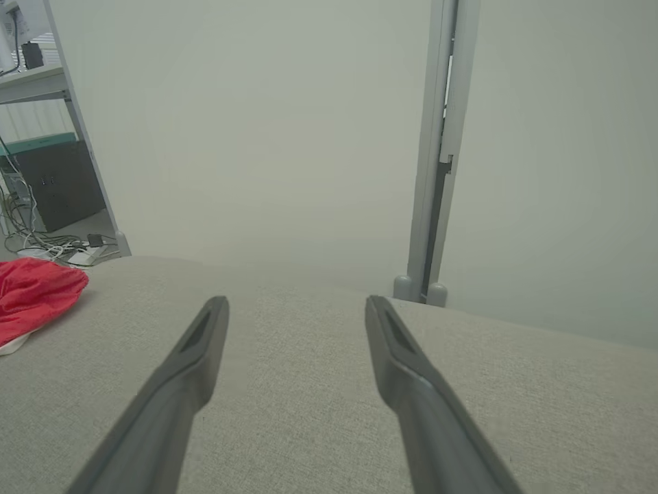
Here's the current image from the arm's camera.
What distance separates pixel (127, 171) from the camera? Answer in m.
Approx. 0.973 m.
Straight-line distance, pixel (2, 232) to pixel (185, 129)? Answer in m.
Approx. 1.926 m.
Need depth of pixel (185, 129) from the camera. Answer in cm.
Approx. 84.1 cm.
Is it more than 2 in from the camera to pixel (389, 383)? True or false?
True.
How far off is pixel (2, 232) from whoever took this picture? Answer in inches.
Approx. 72.3 in.
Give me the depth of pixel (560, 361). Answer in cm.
Approx. 35.0 cm.
